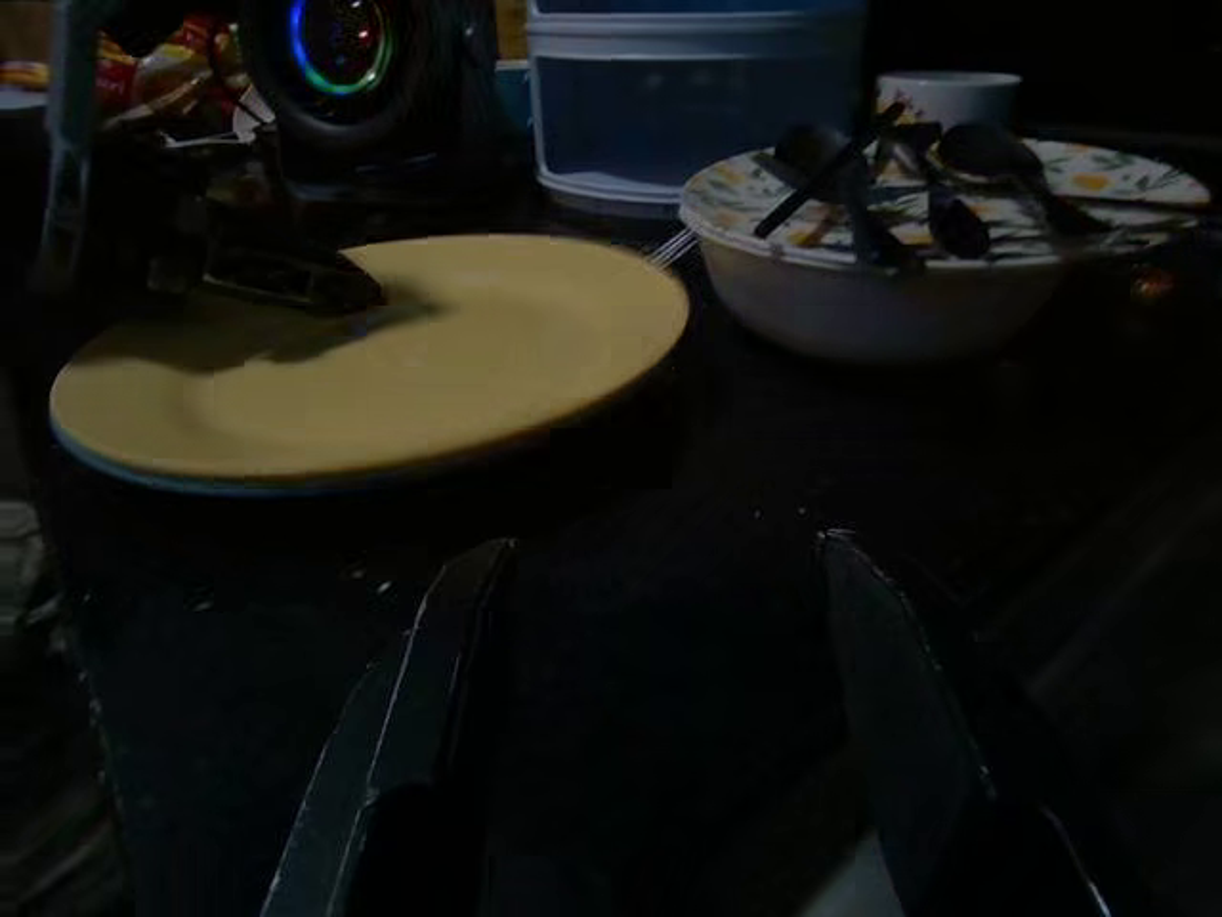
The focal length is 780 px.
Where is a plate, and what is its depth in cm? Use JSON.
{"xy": [382, 354], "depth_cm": 28.6}
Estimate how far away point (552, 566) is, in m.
0.193
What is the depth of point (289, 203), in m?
0.574
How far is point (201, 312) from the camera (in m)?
0.305
